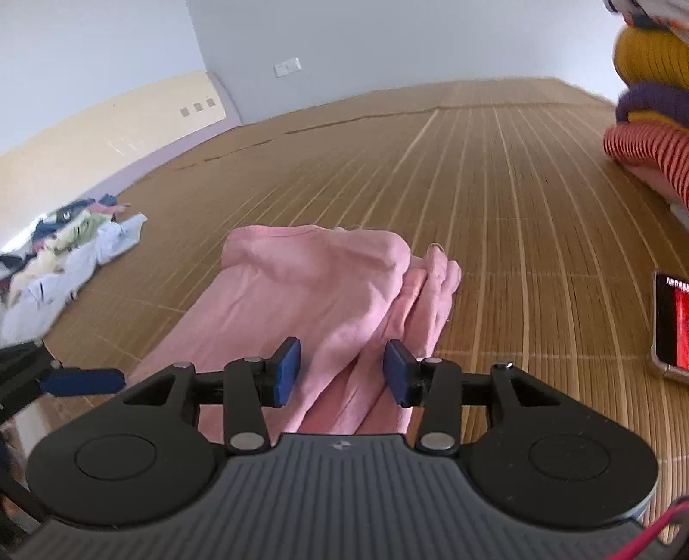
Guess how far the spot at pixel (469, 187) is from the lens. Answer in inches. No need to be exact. Depth: 13 in.
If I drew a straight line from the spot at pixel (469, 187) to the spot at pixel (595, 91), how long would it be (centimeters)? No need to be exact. I'd say 152 cm.
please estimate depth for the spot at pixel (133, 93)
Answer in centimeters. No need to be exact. Roughly 136 cm from the viewpoint.
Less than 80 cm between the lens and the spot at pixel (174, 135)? No.
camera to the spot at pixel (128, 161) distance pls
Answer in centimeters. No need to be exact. Roughly 136 cm.
